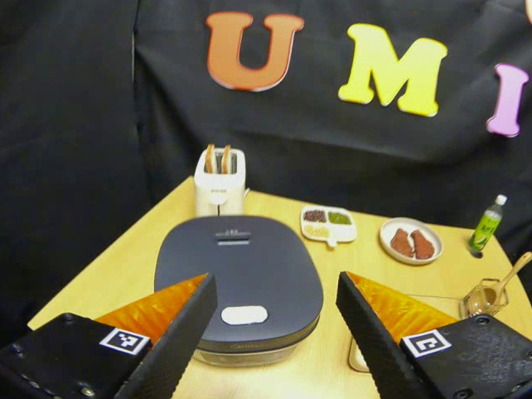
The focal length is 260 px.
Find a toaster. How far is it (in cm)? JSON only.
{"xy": [220, 182], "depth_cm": 55.1}
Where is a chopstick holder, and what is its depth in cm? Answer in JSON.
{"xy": [484, 297], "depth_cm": 36.5}
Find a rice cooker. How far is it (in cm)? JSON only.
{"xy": [240, 284], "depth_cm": 26.3}
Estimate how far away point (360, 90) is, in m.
0.762
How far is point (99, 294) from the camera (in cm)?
35.0
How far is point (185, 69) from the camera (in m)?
0.772
